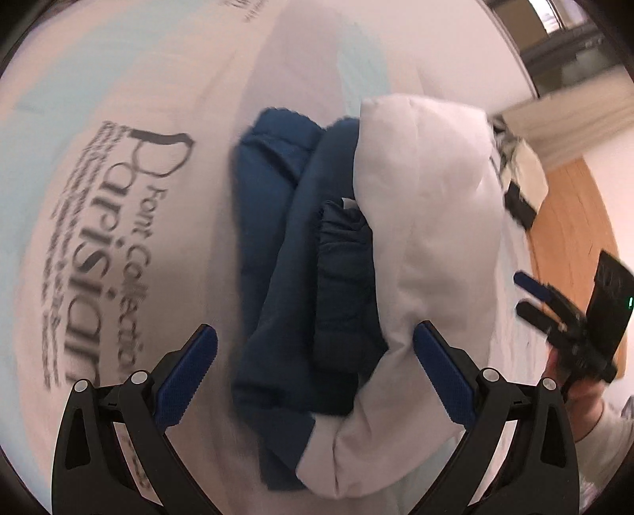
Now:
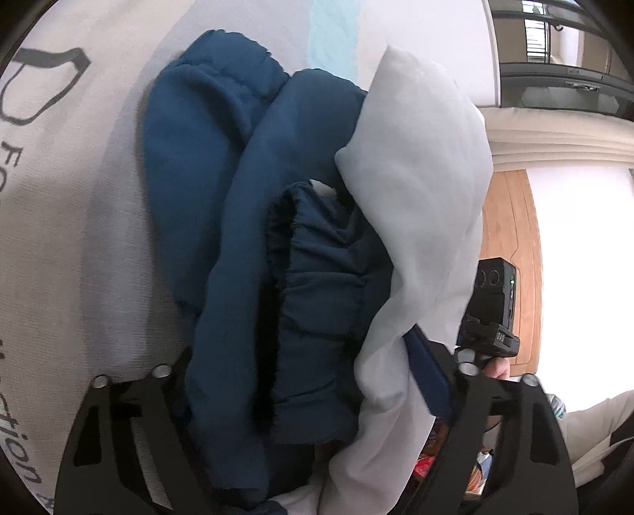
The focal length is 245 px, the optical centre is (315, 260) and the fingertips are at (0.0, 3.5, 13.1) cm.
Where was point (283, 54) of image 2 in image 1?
[325, 112]
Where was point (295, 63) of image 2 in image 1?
[335, 115]
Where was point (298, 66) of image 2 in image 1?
[335, 119]
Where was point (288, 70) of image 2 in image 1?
[324, 126]
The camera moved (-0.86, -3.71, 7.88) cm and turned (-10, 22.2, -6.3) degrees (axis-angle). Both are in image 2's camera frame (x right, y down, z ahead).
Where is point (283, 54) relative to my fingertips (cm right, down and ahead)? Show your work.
Same point in image 1: (325, 112)
Lens distortion: too large to triangulate
Depth: about 17.9 cm
Right of the camera: about -3.2 cm
Down from the camera: about -20.8 cm
Offset = (right, down, depth) - fingertips = (-3.2, -20.8, 17.9) - (0.0, 3.5, 13.1) = (-3.2, -24.3, 4.8) cm
Between the fingers? no
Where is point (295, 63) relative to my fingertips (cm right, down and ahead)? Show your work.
Same point in image 1: (335, 115)
Lens distortion: too large to triangulate
Depth: about 19.7 cm
Right of the camera: about -2.1 cm
Down from the camera: about -21.1 cm
Offset = (right, down, depth) - fingertips = (-2.1, -21.1, 19.7) - (0.0, 3.5, 13.1) = (-2.1, -24.6, 6.6) cm
Between the fingers? no
